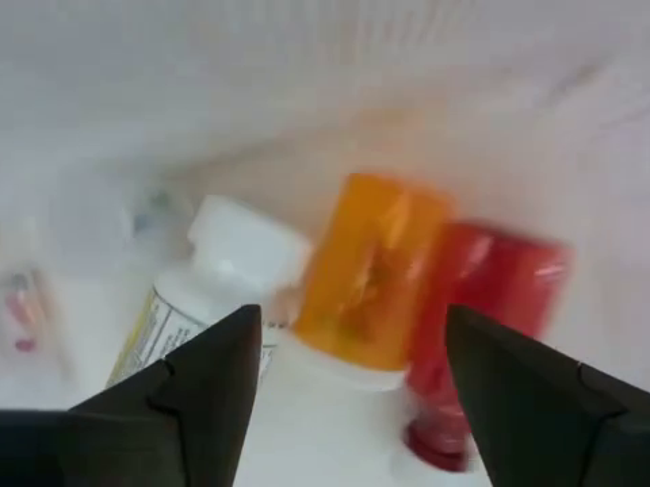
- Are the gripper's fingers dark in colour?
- Yes, they're black
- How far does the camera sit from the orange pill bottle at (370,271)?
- 15.8 cm.
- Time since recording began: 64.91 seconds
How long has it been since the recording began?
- 64.91 seconds
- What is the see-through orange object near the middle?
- A pill bottle
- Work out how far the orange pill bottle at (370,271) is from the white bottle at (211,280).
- 5.6 cm.
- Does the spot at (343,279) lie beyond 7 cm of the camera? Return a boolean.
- True
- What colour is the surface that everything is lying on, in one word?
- White
